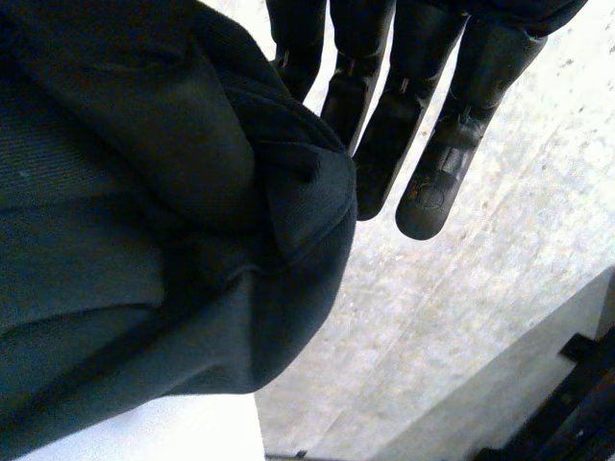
the spot at pixel 584,232 or the spot at pixel 335,53 farther away ... the spot at pixel 584,232
estimated depth of the spot at pixel 578,68 ... 599 mm
the spot at pixel 584,232 distance from the spot at pixel 578,68 ... 358 mm
